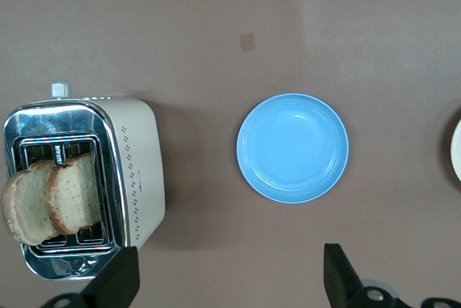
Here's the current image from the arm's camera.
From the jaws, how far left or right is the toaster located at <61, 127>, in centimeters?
Left: 23.9 centimeters
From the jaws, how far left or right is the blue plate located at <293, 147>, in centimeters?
Right: 8.2 centimeters
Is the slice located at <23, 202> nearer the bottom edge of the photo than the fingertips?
No
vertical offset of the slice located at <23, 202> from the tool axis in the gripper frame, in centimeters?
Down: 4.2 centimeters
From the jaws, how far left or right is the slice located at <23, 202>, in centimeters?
Left: 27.5 centimeters
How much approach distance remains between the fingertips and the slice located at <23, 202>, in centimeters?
21.6 centimeters
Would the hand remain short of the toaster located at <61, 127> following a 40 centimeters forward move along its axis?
No
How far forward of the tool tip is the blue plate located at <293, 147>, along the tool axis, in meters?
0.408 meters
